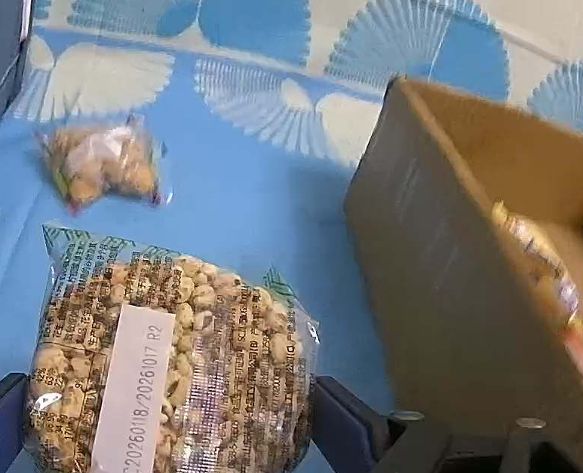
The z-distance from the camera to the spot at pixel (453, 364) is 282mm.
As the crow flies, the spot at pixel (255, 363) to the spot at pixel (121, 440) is 40mm.
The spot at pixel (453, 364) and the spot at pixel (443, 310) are 32mm apart.
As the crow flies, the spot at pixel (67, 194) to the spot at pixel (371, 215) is 229mm.
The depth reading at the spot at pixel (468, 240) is 287mm.
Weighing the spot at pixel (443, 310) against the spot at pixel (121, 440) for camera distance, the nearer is the spot at pixel (121, 440).
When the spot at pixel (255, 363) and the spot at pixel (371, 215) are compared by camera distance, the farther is the spot at pixel (371, 215).
